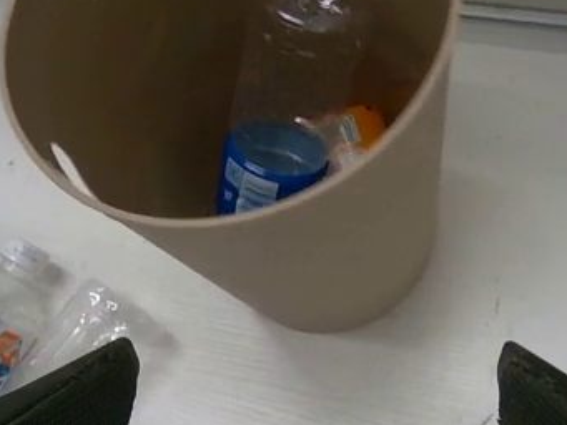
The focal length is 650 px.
The bottle @ (306, 32) lies to the gripper's left.
Laterally, the bin @ (122, 32) lies away from the gripper tips by 0.109 m left.
In the gripper's forward direction, the gap from the tips to the bin @ (122, 32) measures 0.228 m.
